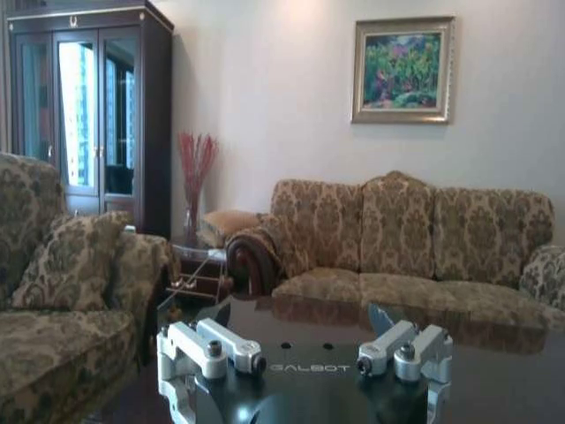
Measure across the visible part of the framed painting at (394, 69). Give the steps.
True size: about 78.1 cm
Endpoints: (355, 69), (452, 70)
Size in pixels = sqrt((452 - 355)^2 + (70 - 69)^2) = 97 px
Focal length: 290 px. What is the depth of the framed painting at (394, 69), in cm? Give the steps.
Distance = focal length * true size / size in pixels = 290 * 78.1 / 97 = 233.5 cm
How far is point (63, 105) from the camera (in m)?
2.787
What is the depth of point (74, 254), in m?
1.317
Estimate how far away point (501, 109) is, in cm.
228.2
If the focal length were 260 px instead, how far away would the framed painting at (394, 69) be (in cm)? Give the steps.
Distance = focal length * true size / size in pixels = 260 * 78.1 / 97 = 209.3 cm
